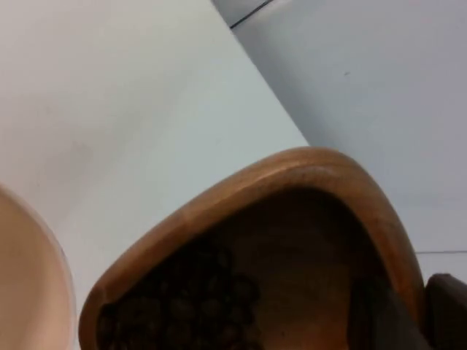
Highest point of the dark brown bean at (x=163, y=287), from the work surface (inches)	10.3
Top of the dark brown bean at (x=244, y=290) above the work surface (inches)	10.7
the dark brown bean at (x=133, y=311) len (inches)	0.4
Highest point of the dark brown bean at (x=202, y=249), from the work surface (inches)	10.6
